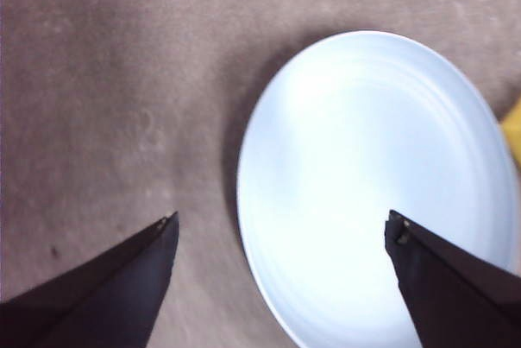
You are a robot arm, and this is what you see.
| jaw tips to the plate @ (379, 188) forward along the approach axis | 128 mm |
